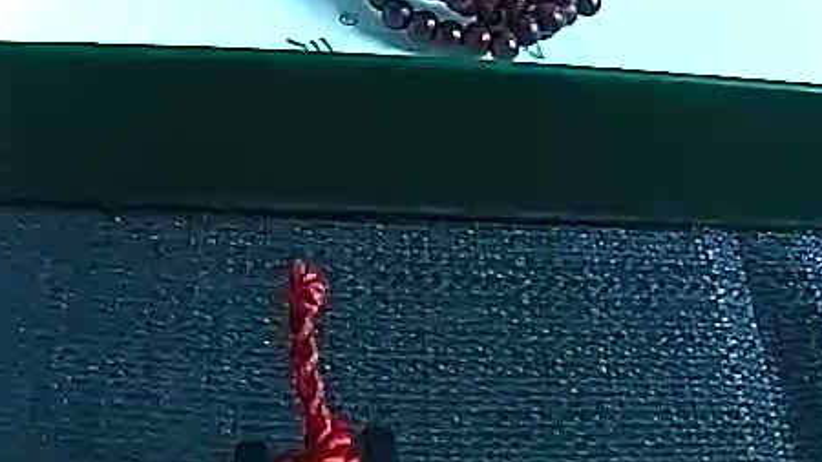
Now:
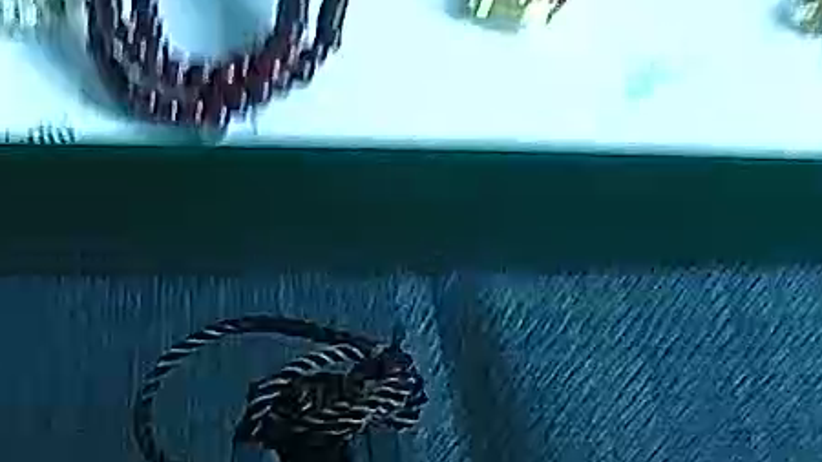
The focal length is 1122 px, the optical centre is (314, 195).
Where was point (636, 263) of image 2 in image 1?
out of view
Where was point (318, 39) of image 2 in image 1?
out of view
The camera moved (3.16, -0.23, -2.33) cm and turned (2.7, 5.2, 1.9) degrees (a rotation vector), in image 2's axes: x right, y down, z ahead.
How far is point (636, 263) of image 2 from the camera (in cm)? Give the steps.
In image 1: out of view, so can't triangulate
Depth ≈ 20.2 cm
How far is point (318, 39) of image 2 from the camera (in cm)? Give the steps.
In image 1: out of view, so can't triangulate
Depth ≈ 21.9 cm
